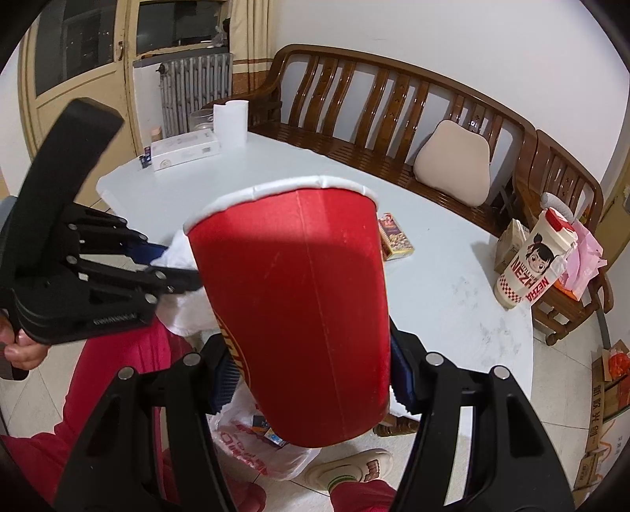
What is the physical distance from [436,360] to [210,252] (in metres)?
0.084

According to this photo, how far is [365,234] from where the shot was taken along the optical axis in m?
0.075

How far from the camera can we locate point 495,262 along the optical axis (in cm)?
41.8

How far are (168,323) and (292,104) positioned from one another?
1.589 meters

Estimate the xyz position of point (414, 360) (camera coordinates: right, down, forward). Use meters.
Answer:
(0.036, 0.039, 0.077)

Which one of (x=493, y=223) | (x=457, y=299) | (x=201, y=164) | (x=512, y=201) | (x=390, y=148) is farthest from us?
(x=390, y=148)

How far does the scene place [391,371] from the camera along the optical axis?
0.085 meters

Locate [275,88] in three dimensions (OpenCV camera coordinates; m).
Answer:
(-0.259, -1.072, 1.306)

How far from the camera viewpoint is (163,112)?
96.8 cm

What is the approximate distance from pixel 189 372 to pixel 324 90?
1.578 metres

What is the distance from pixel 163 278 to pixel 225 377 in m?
0.090

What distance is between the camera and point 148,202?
1.352 ft

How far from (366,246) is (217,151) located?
2.033 ft

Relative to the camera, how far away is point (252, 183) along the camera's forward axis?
0.488 m

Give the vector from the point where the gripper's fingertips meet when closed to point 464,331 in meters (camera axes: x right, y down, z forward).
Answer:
(0.226, 0.082, 0.175)

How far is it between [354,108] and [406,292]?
132.0 cm

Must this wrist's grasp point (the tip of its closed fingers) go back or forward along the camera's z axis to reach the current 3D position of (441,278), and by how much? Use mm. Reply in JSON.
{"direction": "forward", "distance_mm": 244}

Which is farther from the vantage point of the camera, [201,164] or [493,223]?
[493,223]

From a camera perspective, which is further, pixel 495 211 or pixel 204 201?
pixel 495 211

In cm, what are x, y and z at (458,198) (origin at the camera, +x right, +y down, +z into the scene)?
(71.2, -27.2, 103.1)

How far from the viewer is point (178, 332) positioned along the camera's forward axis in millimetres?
163

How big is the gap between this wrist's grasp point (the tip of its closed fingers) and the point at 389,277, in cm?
25.7

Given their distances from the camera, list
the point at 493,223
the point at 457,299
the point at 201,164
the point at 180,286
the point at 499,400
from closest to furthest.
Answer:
the point at 499,400
the point at 180,286
the point at 457,299
the point at 201,164
the point at 493,223

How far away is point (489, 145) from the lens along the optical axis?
96.1 centimetres

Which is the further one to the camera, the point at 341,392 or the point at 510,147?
the point at 510,147

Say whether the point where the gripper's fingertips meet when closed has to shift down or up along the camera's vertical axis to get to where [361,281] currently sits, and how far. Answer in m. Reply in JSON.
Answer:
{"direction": "up", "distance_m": 0.028}

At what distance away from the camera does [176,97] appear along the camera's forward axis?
91.8cm
